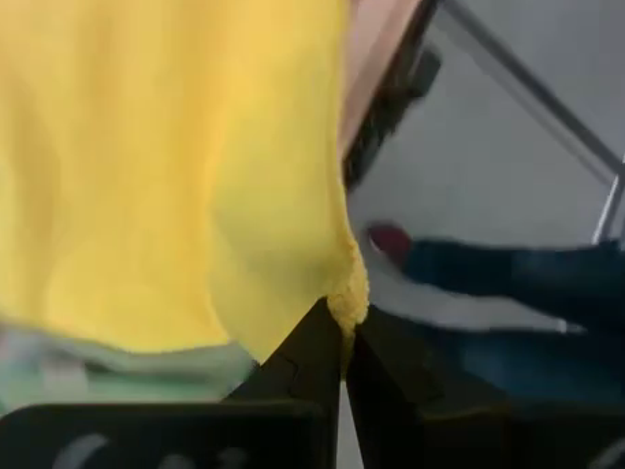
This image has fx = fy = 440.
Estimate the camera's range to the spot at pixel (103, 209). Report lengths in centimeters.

28.1

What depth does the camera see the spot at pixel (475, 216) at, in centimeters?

161.4

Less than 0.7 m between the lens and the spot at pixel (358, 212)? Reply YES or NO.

NO

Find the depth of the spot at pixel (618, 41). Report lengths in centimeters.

194.8

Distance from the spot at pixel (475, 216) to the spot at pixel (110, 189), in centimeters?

151.4

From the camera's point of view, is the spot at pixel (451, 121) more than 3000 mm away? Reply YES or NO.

NO

